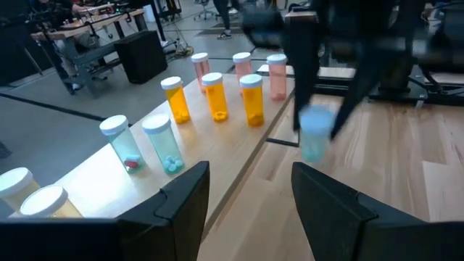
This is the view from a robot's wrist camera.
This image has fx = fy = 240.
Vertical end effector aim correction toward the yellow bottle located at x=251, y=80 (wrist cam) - Up.
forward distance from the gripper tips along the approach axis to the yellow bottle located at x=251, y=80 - 7.0 inches.
